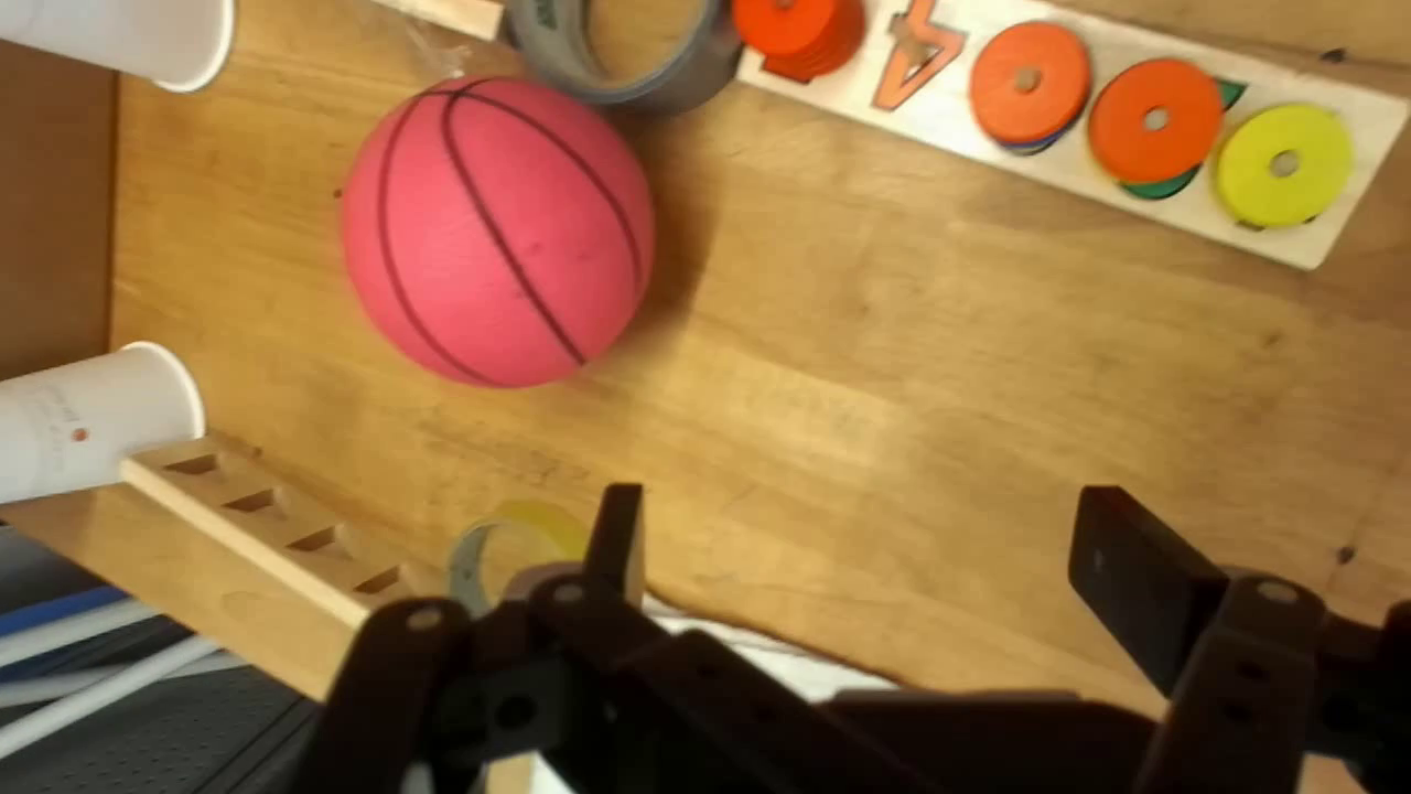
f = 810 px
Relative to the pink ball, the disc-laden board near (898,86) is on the right in the image.
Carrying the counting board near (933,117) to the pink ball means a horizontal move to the left in the frame.
